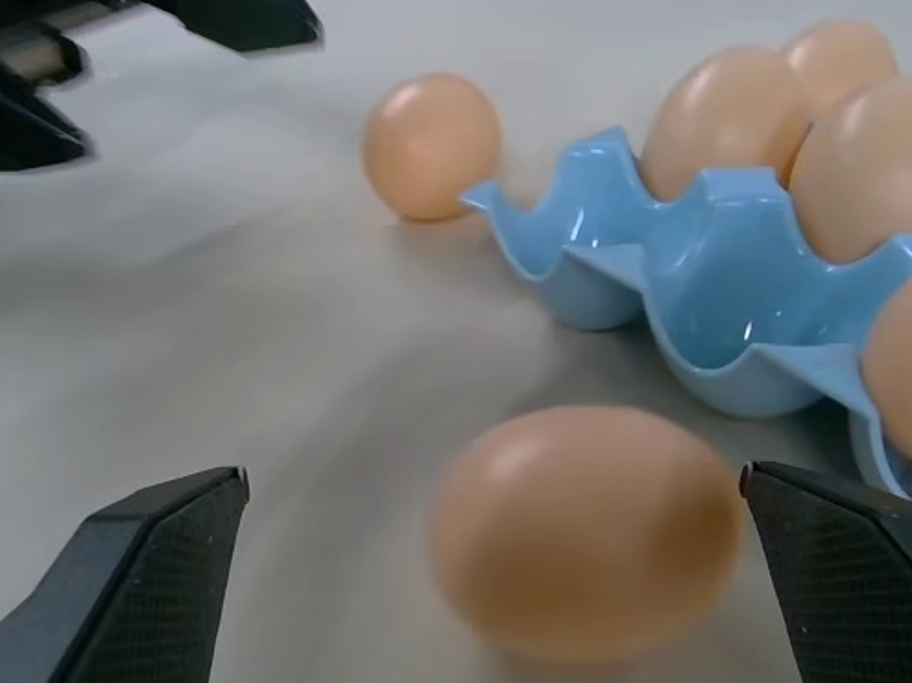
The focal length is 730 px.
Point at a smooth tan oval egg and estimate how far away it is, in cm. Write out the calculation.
Position in the image: (741, 107)
Edges: (651, 130), (814, 107)
Span in pixels = √((814 - 651)² + (130 - 107)²) = 165 px
Physical span ≈ 4.4 cm
Depth = focal length × physical span / span in pixels = 730 × 4.4 / 165 = 19.5 cm
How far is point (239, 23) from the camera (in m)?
0.22
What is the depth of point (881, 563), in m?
0.07
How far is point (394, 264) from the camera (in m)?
0.22
